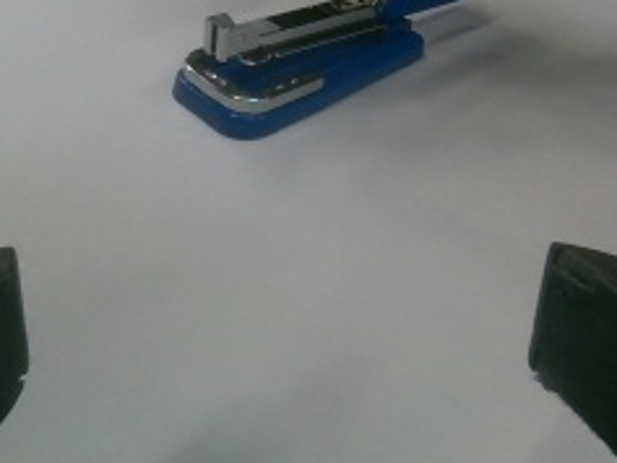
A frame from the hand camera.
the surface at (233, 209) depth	21.0 cm.
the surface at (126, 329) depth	16.5 cm.
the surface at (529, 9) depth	38.1 cm.
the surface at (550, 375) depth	9.6 cm.
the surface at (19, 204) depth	19.5 cm.
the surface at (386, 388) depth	16.6 cm.
